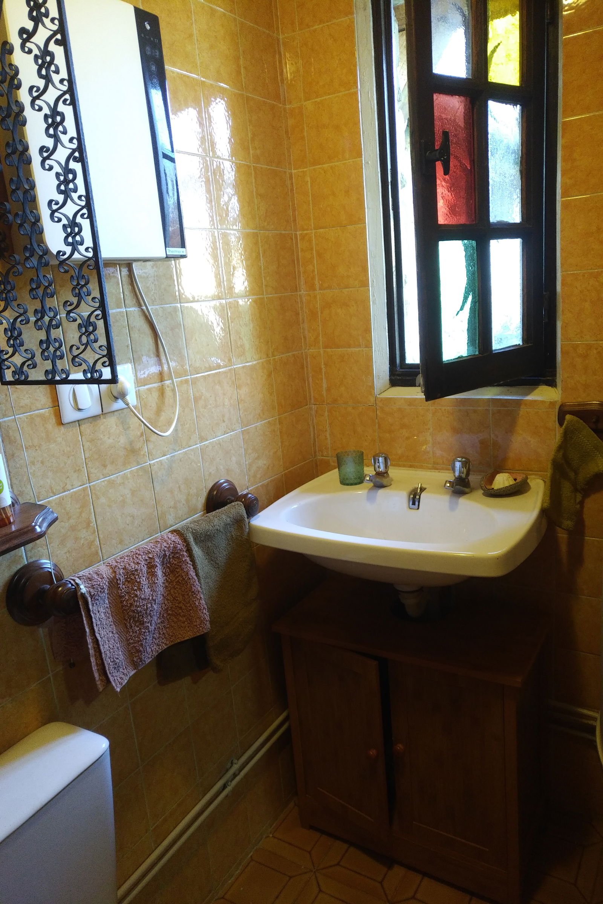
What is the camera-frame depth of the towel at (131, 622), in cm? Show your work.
Opposite edges: (53, 651), (199, 584)
Real size across the view ≈ 29.0 cm
Size in pixels = √((199 - 53)² + (651 - 584)²) = 161 px
Focal length ≈ 630 px
Depth = focal length × real size / size in pixels = 630 × 29.0 / 161 = 113.5 cm
